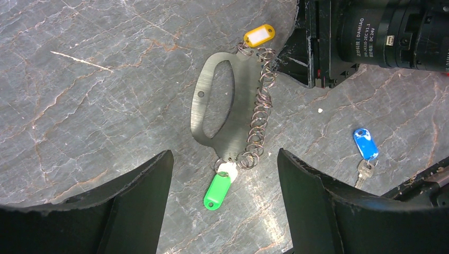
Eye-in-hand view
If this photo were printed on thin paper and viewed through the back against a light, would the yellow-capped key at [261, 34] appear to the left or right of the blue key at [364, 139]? Right
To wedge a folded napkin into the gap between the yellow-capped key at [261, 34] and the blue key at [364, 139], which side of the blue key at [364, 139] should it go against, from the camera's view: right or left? Left
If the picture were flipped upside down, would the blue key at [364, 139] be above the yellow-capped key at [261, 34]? Yes
